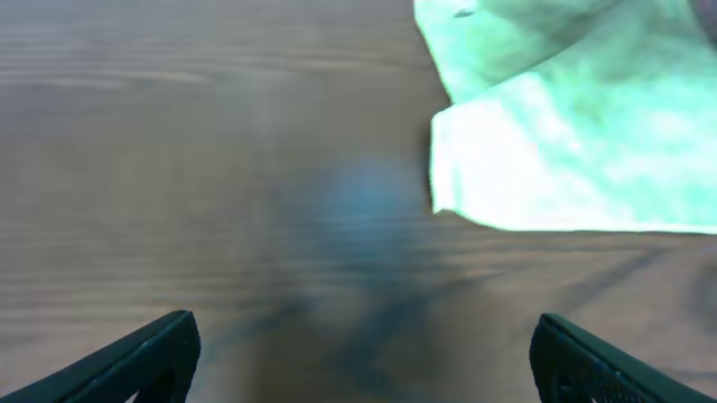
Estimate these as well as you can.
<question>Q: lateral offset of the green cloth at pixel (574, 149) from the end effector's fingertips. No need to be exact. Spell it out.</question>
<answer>Right by sixteen centimetres</answer>
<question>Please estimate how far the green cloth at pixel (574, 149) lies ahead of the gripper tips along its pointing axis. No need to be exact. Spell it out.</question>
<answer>Nineteen centimetres</answer>
